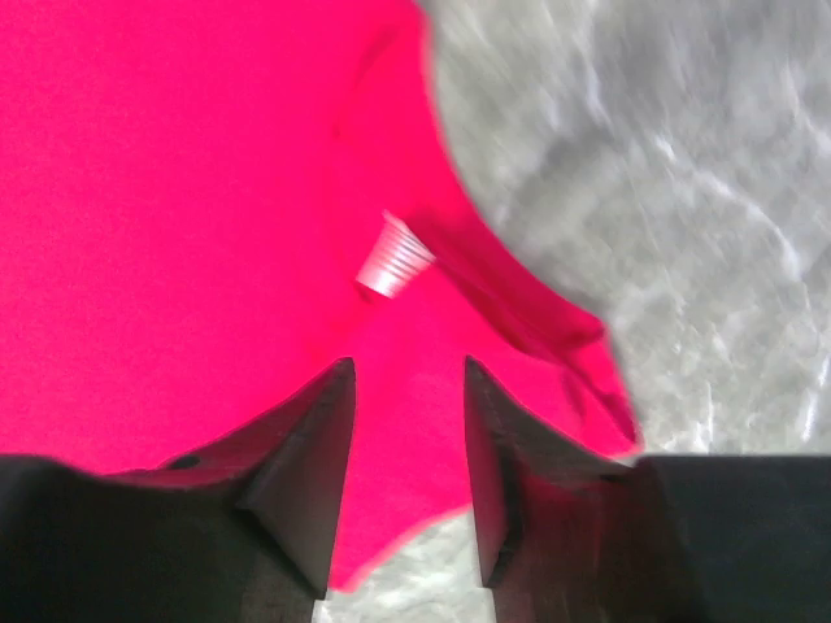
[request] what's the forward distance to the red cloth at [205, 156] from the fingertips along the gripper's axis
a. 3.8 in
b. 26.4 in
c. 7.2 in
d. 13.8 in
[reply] a
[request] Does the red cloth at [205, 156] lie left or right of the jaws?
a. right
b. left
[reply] b
